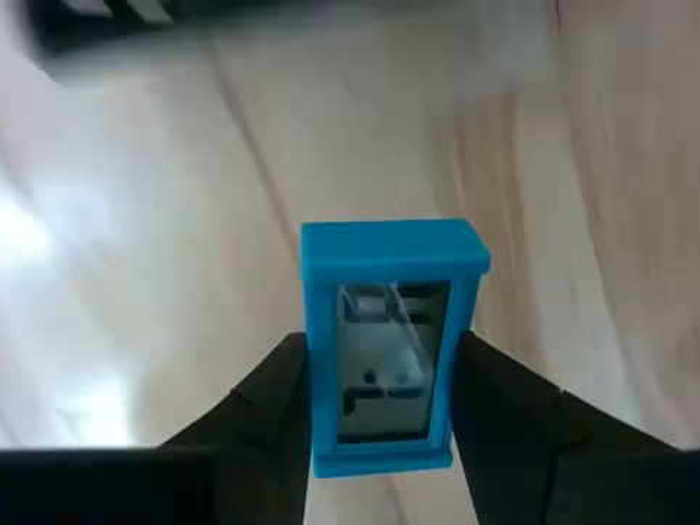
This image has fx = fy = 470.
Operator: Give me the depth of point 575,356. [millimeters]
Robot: From where the picture was taken, point 575,356 is about 166 mm away.
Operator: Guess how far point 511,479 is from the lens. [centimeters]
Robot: Relative to the camera, point 511,479 sits at a depth of 7.3 cm.
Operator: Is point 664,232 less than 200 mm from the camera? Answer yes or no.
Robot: Yes
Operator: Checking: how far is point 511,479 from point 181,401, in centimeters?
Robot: A string stretched from point 511,479 to point 181,401 would measure 18.3 cm.
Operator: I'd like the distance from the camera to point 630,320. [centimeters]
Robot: The distance between the lens and point 630,320 is 15.7 cm.
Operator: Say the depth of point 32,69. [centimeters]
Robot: In camera coordinates, point 32,69 has a depth of 18.1 cm.
